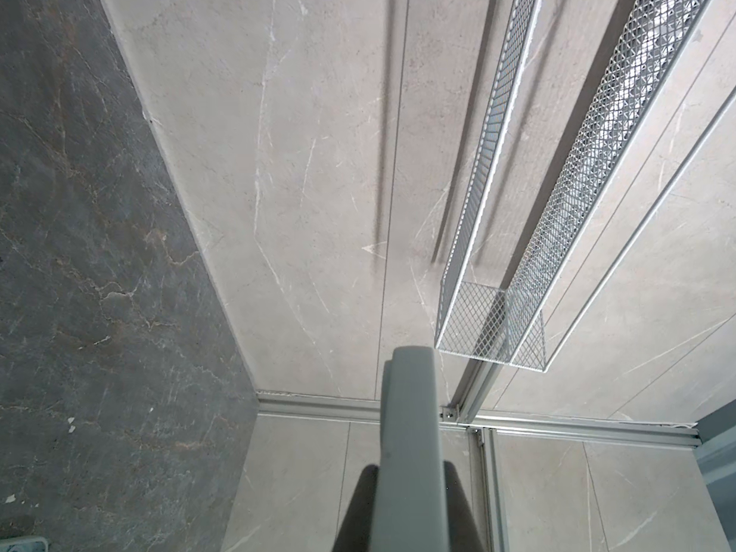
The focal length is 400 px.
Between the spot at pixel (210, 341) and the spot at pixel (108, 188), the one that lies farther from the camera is the spot at pixel (210, 341).
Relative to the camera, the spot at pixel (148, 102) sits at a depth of thirty-eight centimetres.
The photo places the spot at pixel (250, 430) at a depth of seventy-seven centimetres.
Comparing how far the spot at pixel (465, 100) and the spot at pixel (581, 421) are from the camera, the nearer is the spot at pixel (465, 100).
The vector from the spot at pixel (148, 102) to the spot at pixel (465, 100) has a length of twenty-nine centimetres.
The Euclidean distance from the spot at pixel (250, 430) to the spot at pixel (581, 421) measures sixty-eight centimetres.
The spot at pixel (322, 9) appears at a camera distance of thirty-two centimetres.
